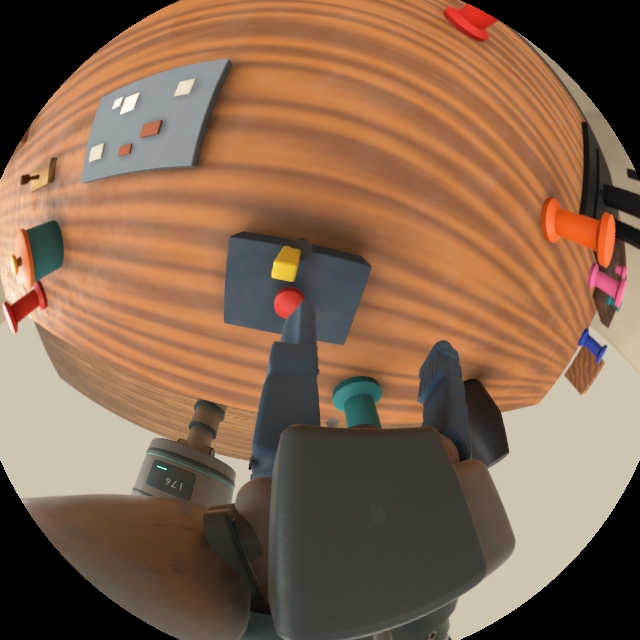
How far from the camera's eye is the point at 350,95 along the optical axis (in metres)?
0.123

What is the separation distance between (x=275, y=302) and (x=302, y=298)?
0.075ft

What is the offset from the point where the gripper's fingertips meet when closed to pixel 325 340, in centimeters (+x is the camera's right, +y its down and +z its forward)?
(1.2, 2.0, 6.8)

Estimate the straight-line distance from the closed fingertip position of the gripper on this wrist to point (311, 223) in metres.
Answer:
0.108

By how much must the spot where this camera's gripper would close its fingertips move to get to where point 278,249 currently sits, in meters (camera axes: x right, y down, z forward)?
(-0.028, -0.061, 0.019)

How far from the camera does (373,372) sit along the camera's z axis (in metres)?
0.301

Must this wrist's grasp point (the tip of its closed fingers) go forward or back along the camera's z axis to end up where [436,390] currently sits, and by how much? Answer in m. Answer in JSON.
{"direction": "back", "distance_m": 0.043}

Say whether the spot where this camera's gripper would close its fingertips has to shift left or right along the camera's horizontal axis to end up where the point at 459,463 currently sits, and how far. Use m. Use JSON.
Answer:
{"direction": "right", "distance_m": 0.054}

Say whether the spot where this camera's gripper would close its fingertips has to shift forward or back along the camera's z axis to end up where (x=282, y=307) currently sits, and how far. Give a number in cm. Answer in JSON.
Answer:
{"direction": "forward", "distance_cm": 2.1}

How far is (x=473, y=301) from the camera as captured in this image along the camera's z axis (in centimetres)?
24.8

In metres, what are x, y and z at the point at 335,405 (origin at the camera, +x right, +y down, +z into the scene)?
(0.025, 0.136, 0.315)

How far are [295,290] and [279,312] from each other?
23mm

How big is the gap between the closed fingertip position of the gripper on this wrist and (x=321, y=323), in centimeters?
5.8

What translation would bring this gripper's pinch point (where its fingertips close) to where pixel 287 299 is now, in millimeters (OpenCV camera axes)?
(-19, -18, 18)

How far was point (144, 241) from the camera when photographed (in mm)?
184

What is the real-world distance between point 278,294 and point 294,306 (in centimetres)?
1.7

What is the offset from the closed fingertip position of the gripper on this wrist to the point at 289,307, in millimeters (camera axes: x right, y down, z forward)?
(-18, -12, 21)

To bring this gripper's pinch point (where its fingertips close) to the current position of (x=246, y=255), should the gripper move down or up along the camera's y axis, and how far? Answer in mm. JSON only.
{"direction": "up", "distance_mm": 58}

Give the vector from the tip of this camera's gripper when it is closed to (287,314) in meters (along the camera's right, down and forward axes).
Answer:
(-0.020, -0.006, 0.024)

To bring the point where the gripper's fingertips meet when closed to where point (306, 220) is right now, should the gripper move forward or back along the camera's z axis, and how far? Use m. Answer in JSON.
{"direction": "forward", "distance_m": 0.043}
